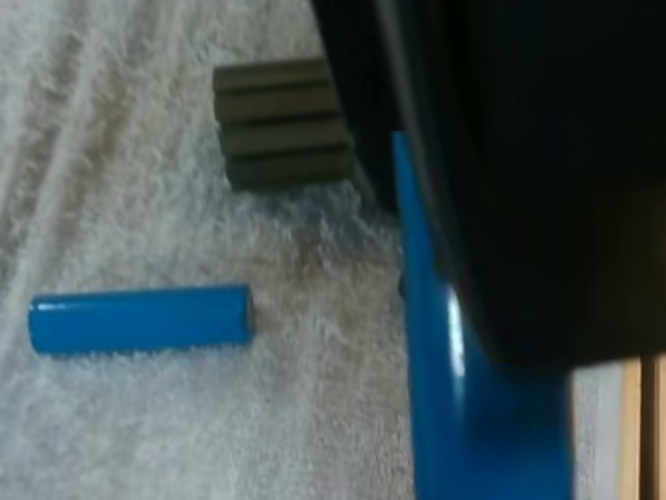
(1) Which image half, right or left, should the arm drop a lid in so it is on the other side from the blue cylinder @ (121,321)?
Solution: right
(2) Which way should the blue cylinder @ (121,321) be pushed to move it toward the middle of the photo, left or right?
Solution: right
